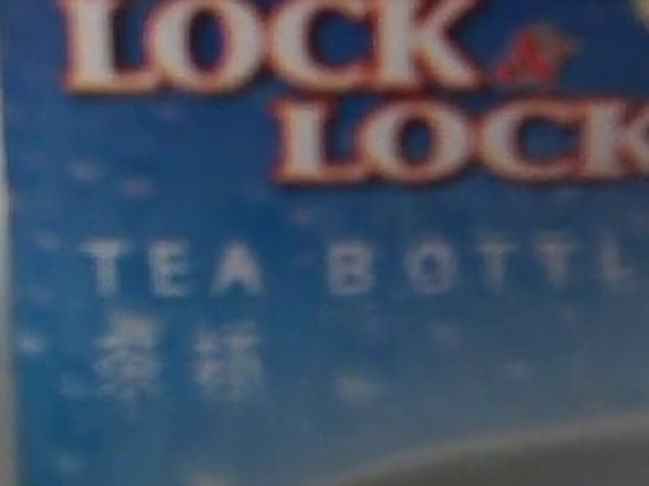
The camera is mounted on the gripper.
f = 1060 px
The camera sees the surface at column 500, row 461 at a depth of 6.5 cm.
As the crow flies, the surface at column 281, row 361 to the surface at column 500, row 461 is 1.4 cm.
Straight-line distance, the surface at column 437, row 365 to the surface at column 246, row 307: 1.2 cm.
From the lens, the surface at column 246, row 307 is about 6.2 cm away.
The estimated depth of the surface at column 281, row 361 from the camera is 6.2 cm.
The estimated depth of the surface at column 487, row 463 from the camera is 6.5 cm.
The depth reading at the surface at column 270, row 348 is 6.2 cm.
